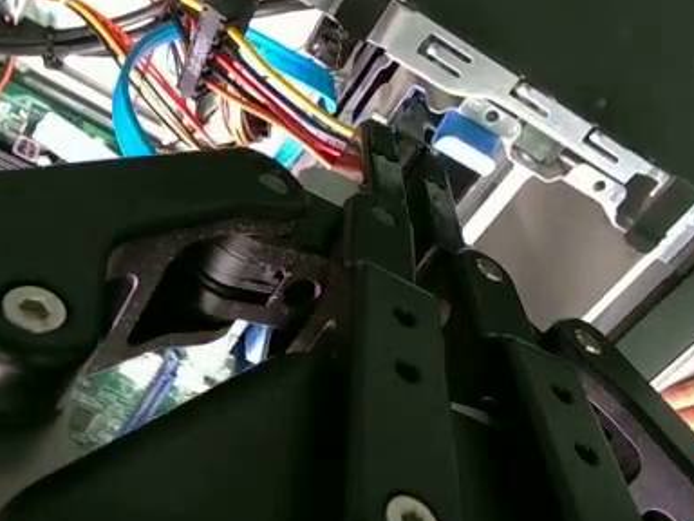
For this photo, is the spot at pixel <411, 268> or the spot at pixel <373, 304> closer to the camera?
The spot at pixel <373, 304>
In terms of depth, which comes first from the camera: the spot at pixel <291, 272> or the spot at pixel <487, 216>?
The spot at pixel <291, 272>
Does the spot at pixel <391, 516> or the spot at pixel <270, 254> sit farther from the camera?
The spot at pixel <270, 254>
Can you tell how far the spot at pixel <270, 192> is from the camera? In cm, please. Roughly is fine.
11 cm
